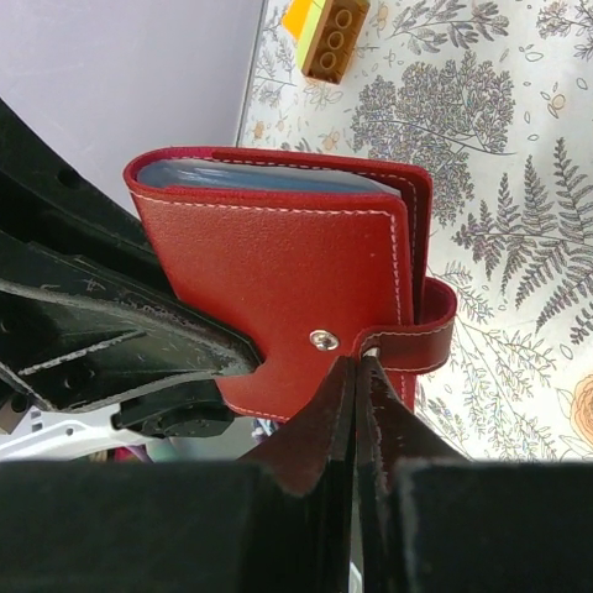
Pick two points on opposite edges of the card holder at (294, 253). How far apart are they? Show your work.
Physical span ≈ 7.4 cm
Opposite edges: (174, 290), (425, 263)
Apparent span = √((425 − 174)² + (290 − 263)²) = 252 px
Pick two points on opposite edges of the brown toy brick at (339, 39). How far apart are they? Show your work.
Physical span ≈ 3.2 cm
Opposite edges: (315, 31), (355, 45)
Apparent span = √((355 − 315)² + (45 − 31)²) = 42 px
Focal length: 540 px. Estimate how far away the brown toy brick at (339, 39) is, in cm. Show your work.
Distance = focal length × physical span / apparent span = 540 × 3.2 / 42 = 41.1 cm
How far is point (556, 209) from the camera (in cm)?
27.8
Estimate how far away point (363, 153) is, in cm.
40.7
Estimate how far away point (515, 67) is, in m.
0.295
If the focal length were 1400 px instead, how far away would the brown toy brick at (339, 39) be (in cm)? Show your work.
Distance = focal length × physical span / apparent span = 1400 × 3.2 / 42 = 106.7 cm
